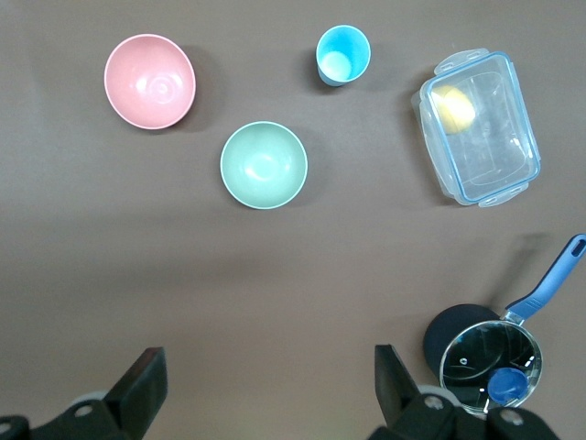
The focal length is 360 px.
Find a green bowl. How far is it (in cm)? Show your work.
Location: (263, 160)
Edges: (264, 121), (264, 208)
Size in pixels = 208 - 121 = 87 px
True size: about 13.7 cm
Distance = focal length * true size / size in pixels = 360 * 13.7 / 87 = 56.7 cm
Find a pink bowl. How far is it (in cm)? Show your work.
Location: (149, 77)
Edges: (150, 34), (150, 128)
Size in pixels = 128 - 34 = 94 px
True size: about 13.7 cm
Distance = focal length * true size / size in pixels = 360 * 13.7 / 94 = 52.5 cm
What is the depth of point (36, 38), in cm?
55.5
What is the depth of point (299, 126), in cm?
59.4
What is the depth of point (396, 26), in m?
0.570
